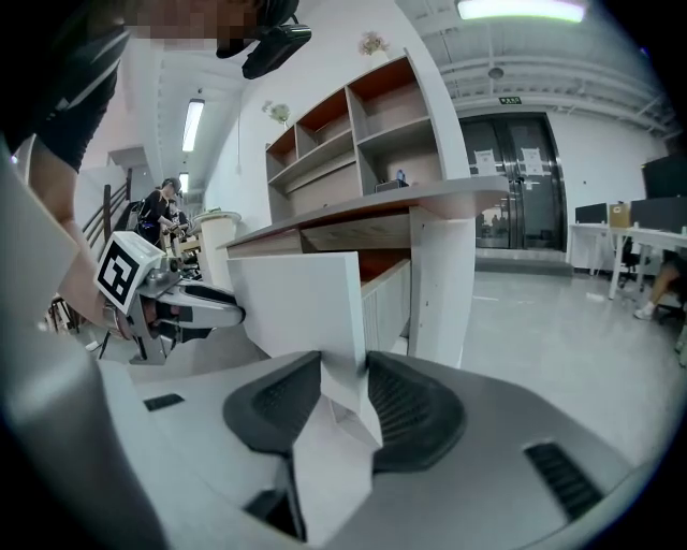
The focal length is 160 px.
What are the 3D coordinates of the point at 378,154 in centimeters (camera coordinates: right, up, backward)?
(12.3, 41.9, -49.1)

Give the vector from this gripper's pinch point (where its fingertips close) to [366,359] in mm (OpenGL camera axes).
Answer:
(24, -10, -3)

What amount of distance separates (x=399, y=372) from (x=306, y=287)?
0.082m

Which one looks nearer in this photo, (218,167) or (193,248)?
(193,248)

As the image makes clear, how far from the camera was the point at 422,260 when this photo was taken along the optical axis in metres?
0.179

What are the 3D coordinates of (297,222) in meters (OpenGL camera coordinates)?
(-0.065, 0.072, -0.223)

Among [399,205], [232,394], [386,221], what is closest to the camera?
[232,394]

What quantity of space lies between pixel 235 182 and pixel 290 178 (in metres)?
1.341

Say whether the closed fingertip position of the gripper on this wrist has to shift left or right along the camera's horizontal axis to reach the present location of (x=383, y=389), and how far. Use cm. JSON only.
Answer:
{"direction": "right", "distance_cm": 3.3}

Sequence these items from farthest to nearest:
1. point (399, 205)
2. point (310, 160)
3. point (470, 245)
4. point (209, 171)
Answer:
1. point (209, 171)
2. point (310, 160)
3. point (470, 245)
4. point (399, 205)

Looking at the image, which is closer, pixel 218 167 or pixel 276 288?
pixel 276 288

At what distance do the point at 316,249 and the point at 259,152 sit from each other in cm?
140.0

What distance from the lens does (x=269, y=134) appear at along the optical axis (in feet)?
3.073

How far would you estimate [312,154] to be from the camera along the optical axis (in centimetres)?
55.5

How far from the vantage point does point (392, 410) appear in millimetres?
80

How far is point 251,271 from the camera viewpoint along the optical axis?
149mm

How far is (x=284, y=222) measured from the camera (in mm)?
242

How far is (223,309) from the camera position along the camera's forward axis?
16.4 centimetres

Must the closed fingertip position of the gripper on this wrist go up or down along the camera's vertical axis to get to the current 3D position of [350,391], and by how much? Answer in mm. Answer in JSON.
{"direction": "down", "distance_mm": 42}

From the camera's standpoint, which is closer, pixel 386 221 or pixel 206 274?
pixel 386 221

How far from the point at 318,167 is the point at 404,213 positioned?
0.682m

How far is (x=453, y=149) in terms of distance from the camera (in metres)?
0.376

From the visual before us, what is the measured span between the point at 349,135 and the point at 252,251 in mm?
495

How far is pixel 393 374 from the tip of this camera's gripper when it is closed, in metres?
0.043

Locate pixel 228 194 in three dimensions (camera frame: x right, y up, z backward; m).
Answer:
(-1.540, 1.043, -1.776)

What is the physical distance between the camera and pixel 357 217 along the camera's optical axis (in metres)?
0.210

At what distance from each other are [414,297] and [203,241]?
162.9 cm
